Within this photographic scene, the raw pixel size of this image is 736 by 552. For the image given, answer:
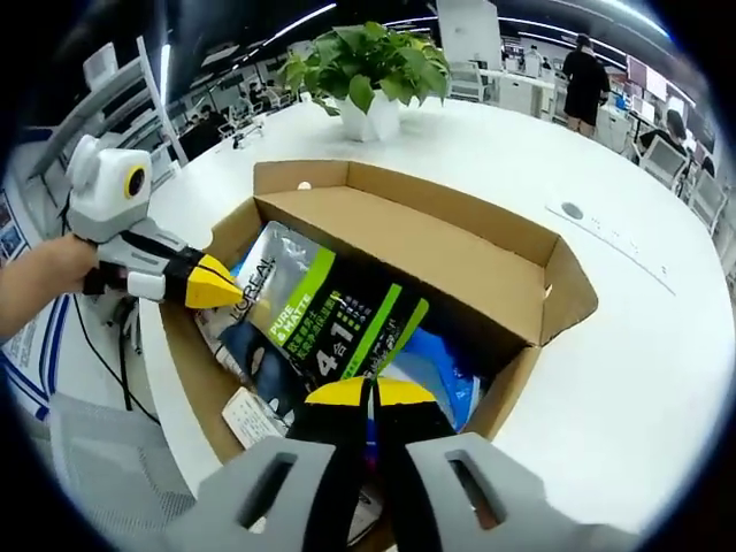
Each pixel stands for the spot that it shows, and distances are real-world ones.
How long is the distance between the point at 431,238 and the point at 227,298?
6.95 inches

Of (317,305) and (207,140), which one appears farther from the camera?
(207,140)

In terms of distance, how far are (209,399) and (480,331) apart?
0.184m

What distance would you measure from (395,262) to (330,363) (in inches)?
2.89

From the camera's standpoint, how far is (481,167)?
1.215 feet

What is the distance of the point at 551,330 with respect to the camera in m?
0.097

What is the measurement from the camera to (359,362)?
136 mm

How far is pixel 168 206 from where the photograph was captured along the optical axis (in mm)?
625

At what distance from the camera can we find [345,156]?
47.9 centimetres

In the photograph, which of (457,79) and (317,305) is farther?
(457,79)

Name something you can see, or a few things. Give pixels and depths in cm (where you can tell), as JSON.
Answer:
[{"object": "potted plant", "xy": [368, 69], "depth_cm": 34.8}, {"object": "white table", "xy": [598, 345]}, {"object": "silver-and-green pouch", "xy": [327, 328], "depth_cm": 14.5}]

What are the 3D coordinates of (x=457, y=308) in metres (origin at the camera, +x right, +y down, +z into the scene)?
(0.048, 0.020, 0.125)

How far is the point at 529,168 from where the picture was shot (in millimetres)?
353

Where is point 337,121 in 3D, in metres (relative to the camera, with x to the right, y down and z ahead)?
(-0.106, -0.514, 0.709)

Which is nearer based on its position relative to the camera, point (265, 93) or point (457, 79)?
point (457, 79)

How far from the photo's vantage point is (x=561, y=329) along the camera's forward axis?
88mm

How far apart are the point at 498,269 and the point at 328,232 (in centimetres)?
13.4

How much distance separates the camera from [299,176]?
0.936 ft
